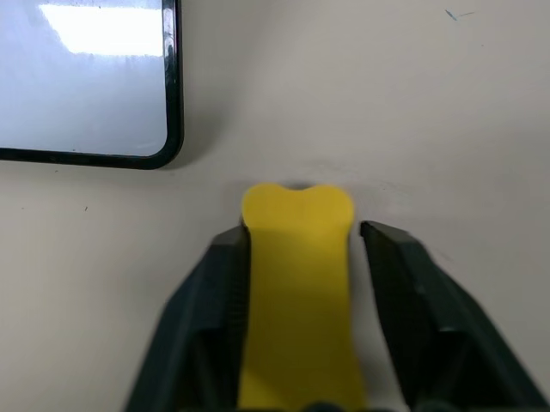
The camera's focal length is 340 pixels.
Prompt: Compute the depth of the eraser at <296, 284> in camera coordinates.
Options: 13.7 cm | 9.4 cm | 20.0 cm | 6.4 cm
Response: 9.4 cm

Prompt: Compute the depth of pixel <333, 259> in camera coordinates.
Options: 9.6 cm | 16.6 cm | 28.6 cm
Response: 9.6 cm

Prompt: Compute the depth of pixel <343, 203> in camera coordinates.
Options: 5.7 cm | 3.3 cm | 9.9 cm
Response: 9.9 cm

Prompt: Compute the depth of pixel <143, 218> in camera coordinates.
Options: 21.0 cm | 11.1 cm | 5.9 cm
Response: 11.1 cm

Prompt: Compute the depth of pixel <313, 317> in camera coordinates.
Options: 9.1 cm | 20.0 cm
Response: 9.1 cm

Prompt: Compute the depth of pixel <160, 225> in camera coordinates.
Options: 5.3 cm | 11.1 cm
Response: 11.1 cm

